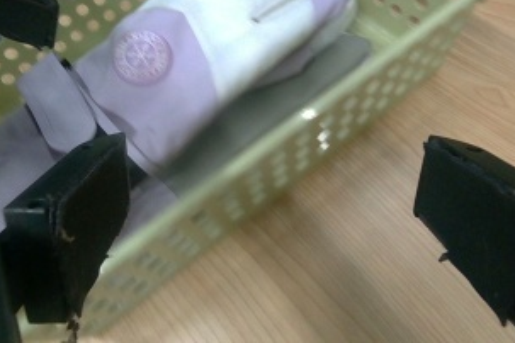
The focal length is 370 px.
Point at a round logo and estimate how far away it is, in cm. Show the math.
Location: (141, 58)
Edge pixels: (114, 57), (170, 57)
Size in pixels = 170 - 114 = 56 px
True size: about 2.9 cm
Distance from the camera = focal length * true size / size in pixels = 370 * 2.9 / 56 = 19.2 cm
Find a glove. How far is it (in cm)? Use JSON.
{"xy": [252, 11], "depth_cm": 19.4}
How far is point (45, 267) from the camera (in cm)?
6.4
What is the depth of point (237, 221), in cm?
20.4
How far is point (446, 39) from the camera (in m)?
0.193
